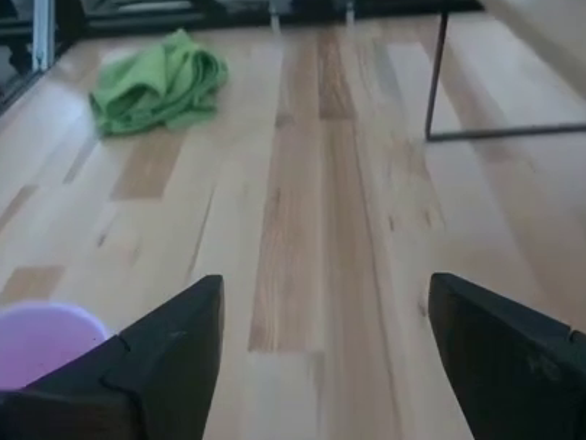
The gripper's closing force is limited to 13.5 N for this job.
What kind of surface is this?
A wooden tabletop
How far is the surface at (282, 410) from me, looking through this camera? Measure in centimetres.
Roughly 24.5cm from the viewpoint.
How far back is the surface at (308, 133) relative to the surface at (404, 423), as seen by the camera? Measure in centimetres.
About 21.0cm.
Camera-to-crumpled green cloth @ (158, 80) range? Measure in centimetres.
About 46.9cm.
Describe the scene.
A wooden surface made of light and darker strips fills most of the view, with a crumpled green cloth toward the back left. A round light-purple object is partly visible at the lower left, and two dark gripper fingers reach in from the bottom corners. A thin dark frame stands at the upper right.
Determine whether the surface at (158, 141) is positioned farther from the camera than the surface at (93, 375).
yes
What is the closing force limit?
13.5 N
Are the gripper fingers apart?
Yes, they are apart
